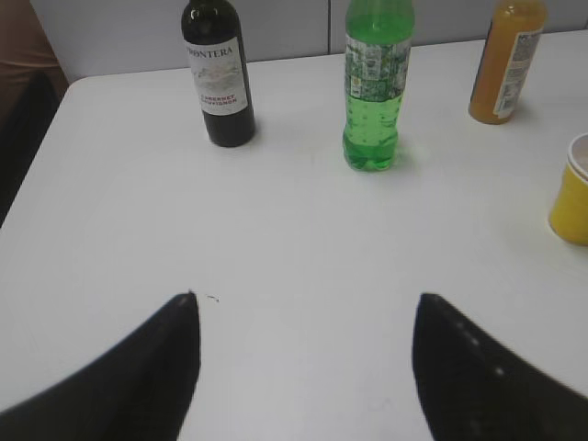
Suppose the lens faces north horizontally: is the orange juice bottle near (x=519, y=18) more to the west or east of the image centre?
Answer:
east
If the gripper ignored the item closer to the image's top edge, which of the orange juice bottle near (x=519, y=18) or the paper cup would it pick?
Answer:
the paper cup
